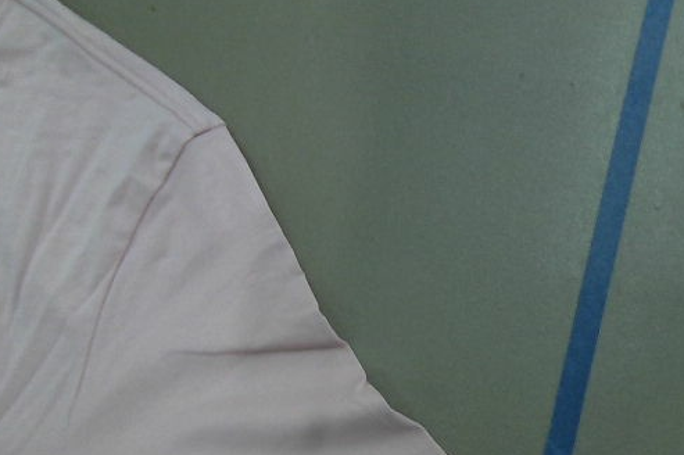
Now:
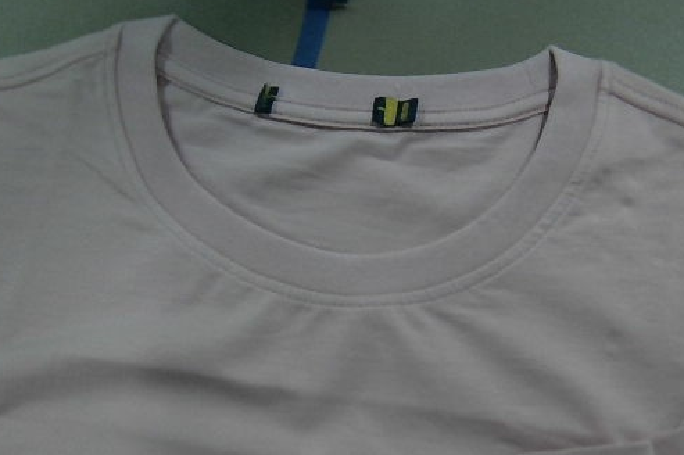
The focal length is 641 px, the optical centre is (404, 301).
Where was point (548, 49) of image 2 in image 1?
out of view
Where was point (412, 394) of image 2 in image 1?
out of view
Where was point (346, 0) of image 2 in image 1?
out of view
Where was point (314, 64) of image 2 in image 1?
out of view
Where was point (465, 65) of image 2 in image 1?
out of view
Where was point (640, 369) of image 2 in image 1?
out of view
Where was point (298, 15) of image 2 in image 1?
out of view
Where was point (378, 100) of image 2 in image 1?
out of view
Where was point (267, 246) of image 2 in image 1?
out of view
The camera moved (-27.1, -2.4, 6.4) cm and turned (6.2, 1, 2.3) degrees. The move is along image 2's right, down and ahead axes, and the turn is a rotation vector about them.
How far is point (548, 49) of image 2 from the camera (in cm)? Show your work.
Same point in image 1: out of view, so can't triangulate
Depth: about 24.8 cm
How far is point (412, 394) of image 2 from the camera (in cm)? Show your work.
Same point in image 1: out of view, so can't triangulate
Depth: about 21.7 cm
